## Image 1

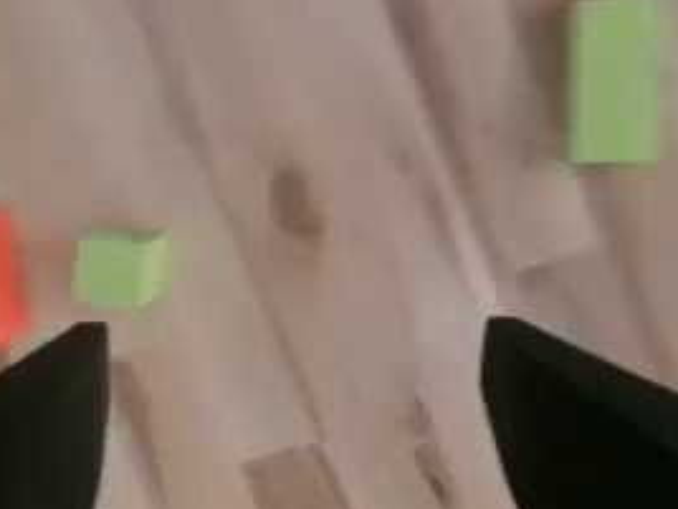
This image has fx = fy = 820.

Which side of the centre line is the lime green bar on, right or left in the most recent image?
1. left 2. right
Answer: 1
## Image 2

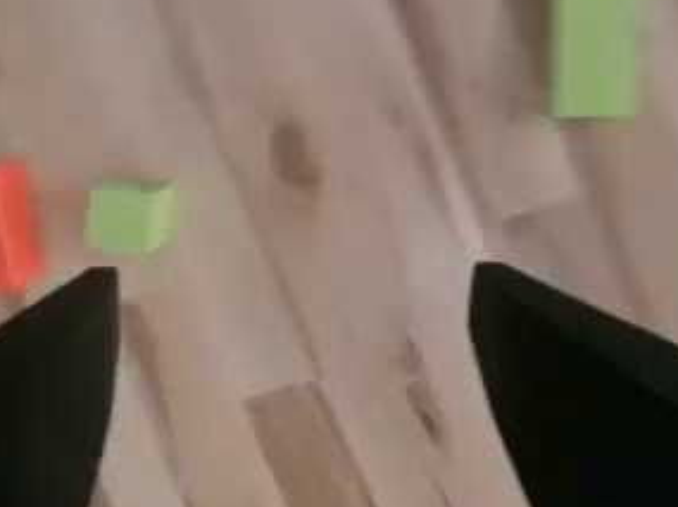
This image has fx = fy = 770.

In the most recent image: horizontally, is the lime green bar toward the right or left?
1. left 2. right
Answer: 1
